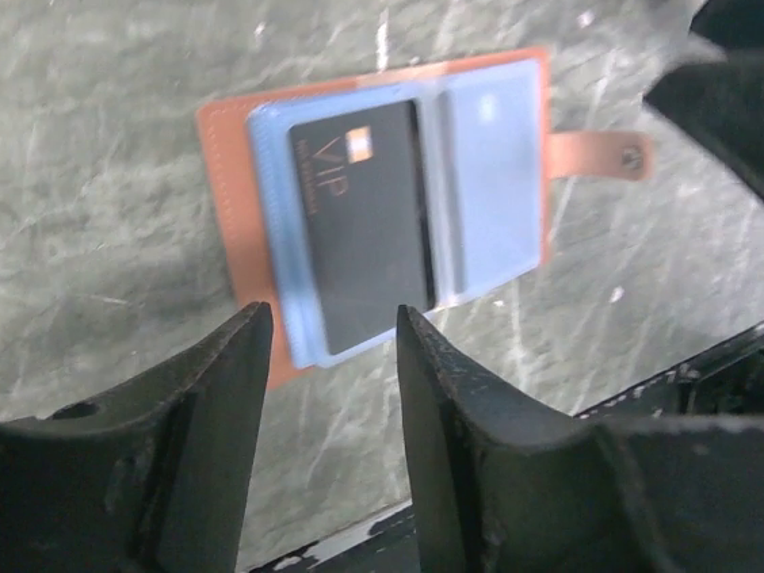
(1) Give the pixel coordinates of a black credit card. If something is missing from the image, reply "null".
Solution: (363, 213)
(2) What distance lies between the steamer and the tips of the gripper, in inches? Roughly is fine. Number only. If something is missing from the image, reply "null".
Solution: null
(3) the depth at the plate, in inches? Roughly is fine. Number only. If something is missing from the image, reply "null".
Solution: null
